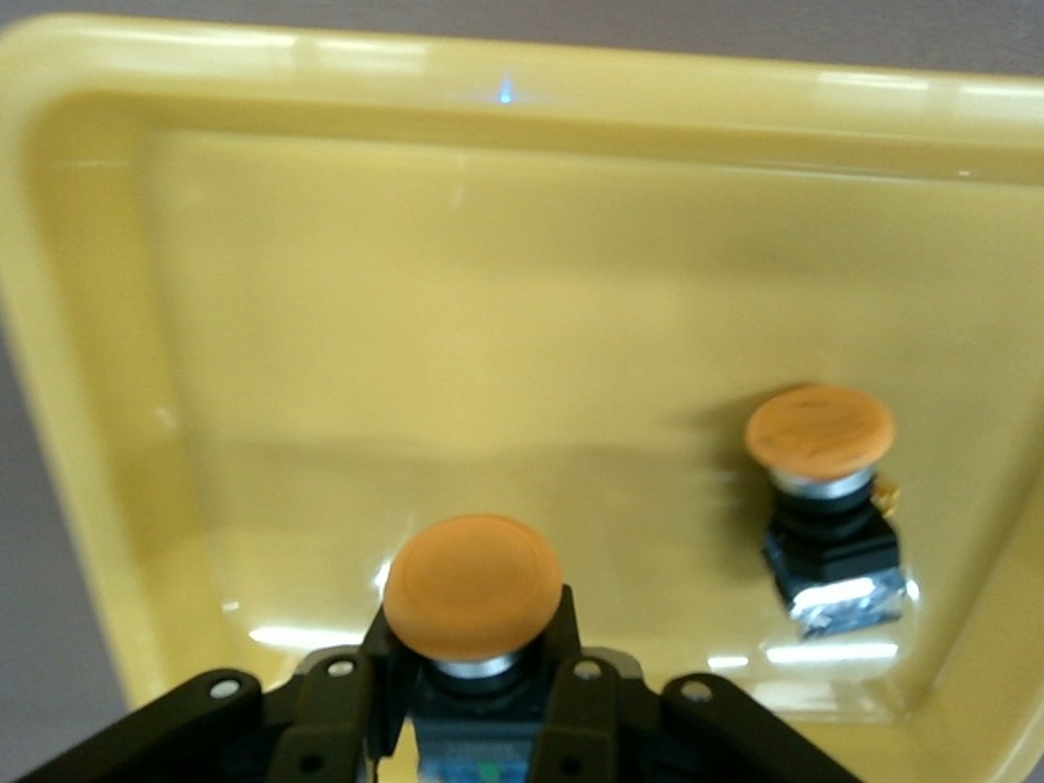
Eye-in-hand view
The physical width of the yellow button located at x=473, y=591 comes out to 3.8 cm.
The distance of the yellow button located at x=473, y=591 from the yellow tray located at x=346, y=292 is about 9.7 cm.
